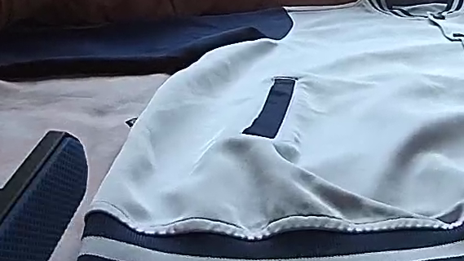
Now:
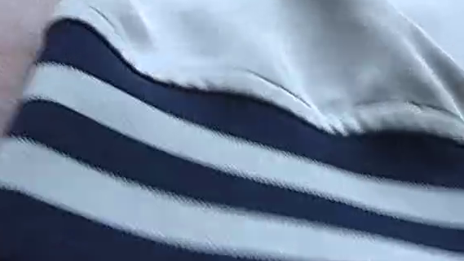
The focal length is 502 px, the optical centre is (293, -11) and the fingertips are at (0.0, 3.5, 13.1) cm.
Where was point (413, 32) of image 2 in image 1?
[304, 176]
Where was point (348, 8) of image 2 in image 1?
[264, 171]
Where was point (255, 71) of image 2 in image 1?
[204, 216]
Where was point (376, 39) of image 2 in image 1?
[276, 185]
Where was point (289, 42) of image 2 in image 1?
[234, 197]
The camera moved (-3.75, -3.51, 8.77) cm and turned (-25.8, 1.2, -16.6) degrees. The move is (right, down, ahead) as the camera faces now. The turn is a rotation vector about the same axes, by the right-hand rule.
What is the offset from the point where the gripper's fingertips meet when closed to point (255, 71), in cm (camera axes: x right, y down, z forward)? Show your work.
In image 1: (204, 216)
Lens distortion: too large to triangulate
Estimated depth ≈ 12.4 cm
Right of the camera = (x − centre x) × depth / focal length = (255 − 293) × 12.4 / 502 = -0.9 cm
Down from the camera = (y − centre y) × depth / focal length = (71 − (-11)) × 12.4 / 502 = 2.0 cm
Offset = (right, down, depth) − fingertips = (-0.9, 2.0, 12.4) − (0.0, 3.5, 13.1) = (-0.9, -1.5, -0.7) cm
Between the fingers? maybe
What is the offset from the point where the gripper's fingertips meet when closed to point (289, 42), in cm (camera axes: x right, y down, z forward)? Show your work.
In image 1: (234, 197)
Lens distortion: too large to triangulate
Estimated depth ≈ 13.9 cm
Right of the camera = (x − centre x) × depth / focal length = (289 − 293) × 13.9 / 502 = -0.1 cm
Down from the camera = (y − centre y) × depth / focal length = (42 − (-11)) × 13.9 / 502 = 1.5 cm
Offset = (right, down, depth) − fingertips = (-0.1, 1.5, 13.9) − (0.0, 3.5, 13.1) = (-0.1, -2.0, 0.8) cm
Between the fingers? maybe
